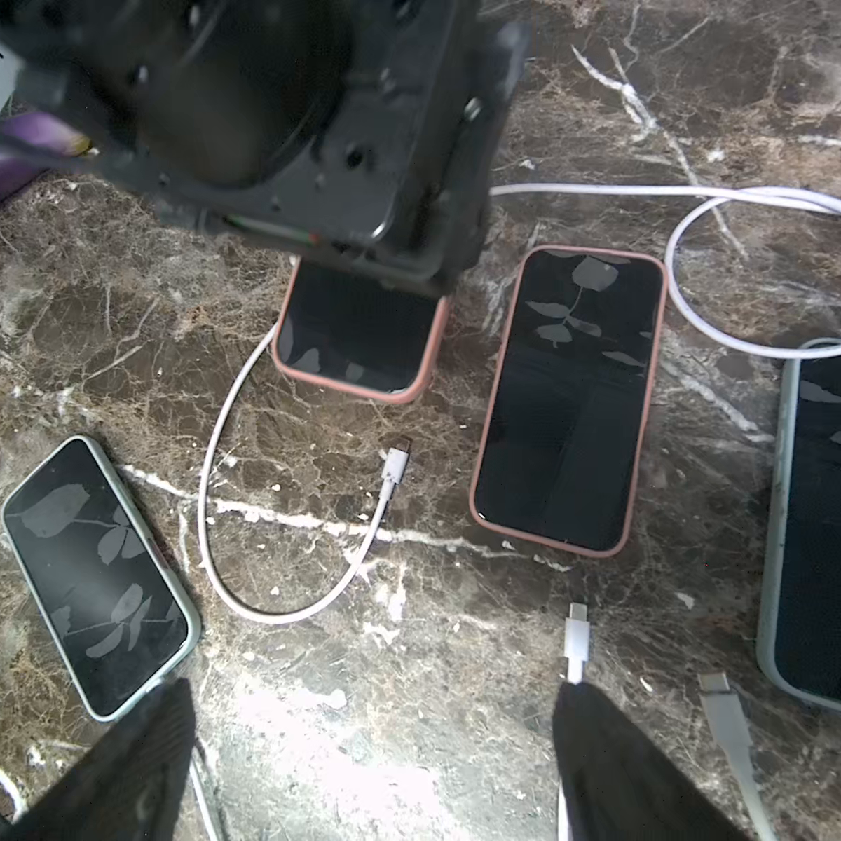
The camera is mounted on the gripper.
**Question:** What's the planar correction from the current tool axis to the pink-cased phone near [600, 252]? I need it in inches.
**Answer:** Right: 4.9 inches, up: 2.1 inches.

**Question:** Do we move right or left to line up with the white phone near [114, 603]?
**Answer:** Left.

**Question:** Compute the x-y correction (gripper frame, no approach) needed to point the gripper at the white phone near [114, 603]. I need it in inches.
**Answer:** Left: 5.7 inches, down: 4.5 inches.

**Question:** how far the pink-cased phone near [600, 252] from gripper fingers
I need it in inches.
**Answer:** 9.7 inches.

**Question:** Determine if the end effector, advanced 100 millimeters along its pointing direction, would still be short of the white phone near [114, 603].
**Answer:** Yes.

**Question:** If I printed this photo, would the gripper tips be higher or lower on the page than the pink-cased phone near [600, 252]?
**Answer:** Lower.

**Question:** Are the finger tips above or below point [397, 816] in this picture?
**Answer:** Above.

